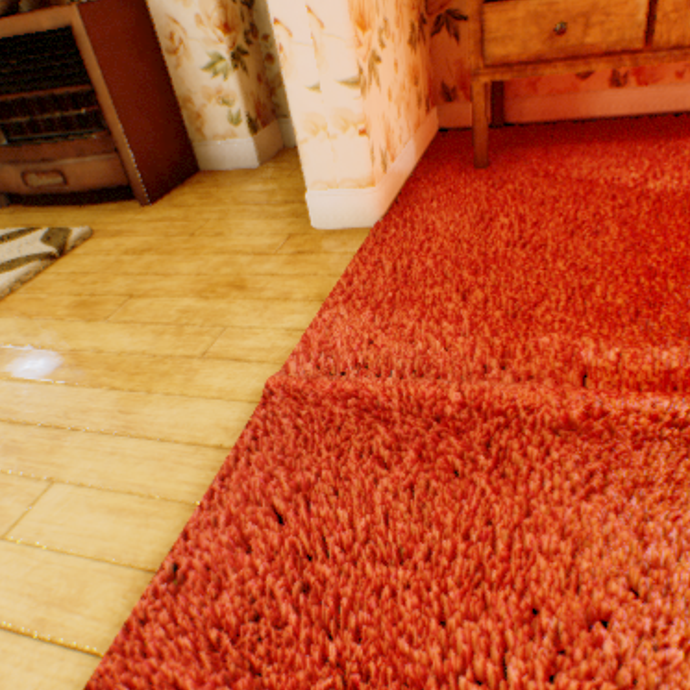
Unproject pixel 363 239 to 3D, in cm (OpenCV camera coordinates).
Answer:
(7, -41, 230)

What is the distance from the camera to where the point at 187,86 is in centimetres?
317

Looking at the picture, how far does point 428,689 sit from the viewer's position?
34.3 inches

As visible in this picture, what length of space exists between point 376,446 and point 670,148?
2.03 m

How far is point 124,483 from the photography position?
4.58 feet

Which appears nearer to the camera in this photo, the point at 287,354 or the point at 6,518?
the point at 6,518

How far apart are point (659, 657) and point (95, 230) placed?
283cm

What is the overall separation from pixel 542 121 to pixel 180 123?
75.4 inches

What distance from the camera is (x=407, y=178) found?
268 centimetres

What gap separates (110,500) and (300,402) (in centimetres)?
49

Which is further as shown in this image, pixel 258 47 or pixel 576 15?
pixel 258 47

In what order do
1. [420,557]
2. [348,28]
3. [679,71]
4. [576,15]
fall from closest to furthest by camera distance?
[420,557] → [348,28] → [576,15] → [679,71]

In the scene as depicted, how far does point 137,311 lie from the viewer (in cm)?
211

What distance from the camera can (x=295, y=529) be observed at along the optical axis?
116cm

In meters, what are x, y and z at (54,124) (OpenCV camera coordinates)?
(-1.54, -1.16, 3.17)

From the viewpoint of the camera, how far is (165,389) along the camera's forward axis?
1687 millimetres

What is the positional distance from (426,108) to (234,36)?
3.39 feet

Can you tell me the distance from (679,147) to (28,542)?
107 inches

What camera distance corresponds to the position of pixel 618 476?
3.76 feet

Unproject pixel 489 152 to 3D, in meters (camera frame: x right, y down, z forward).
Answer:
(0.68, -0.91, 2.81)

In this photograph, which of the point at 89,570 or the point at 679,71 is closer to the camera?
the point at 89,570

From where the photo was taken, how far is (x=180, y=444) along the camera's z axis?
1477 mm

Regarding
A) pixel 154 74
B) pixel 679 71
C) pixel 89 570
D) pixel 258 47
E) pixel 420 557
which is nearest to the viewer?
pixel 420 557
